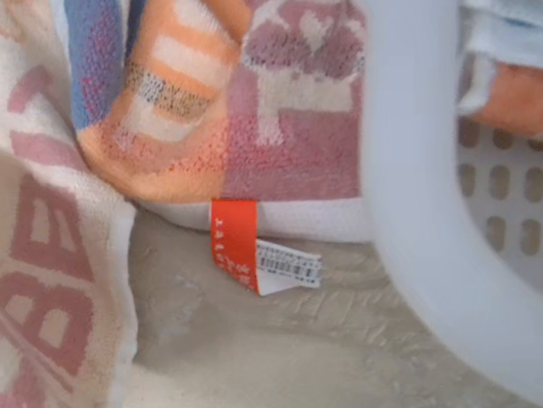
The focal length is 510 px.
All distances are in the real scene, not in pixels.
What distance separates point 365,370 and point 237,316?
0.147ft

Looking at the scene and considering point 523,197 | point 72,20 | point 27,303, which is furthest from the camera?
point 523,197

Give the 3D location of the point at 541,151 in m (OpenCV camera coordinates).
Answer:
(0.081, -0.014, 0.211)

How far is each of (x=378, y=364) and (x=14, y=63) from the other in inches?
6.85

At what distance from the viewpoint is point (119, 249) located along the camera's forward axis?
0.184m

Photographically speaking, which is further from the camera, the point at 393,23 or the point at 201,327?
the point at 201,327

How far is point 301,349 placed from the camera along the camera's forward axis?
191 millimetres

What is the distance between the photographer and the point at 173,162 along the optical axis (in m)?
0.185

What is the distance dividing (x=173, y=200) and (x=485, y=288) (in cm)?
11.5

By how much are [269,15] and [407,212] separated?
0.123 m

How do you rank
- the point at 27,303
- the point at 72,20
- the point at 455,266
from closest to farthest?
the point at 455,266 < the point at 27,303 < the point at 72,20

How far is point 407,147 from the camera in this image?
0.332 ft

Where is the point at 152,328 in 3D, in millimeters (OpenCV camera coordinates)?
(-43, 43, 188)

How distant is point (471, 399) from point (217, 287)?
86 mm

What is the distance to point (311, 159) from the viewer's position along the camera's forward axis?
0.645 feet

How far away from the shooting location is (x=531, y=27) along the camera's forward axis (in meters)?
0.183

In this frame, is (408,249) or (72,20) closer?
(408,249)

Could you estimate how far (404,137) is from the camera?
0.102 m

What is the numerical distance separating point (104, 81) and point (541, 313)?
14.3 cm

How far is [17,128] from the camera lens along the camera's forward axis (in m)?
0.191

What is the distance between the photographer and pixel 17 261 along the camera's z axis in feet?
0.542

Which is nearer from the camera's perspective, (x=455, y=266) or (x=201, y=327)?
(x=455, y=266)

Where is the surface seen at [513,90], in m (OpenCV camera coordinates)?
(0.065, -0.029, 0.189)
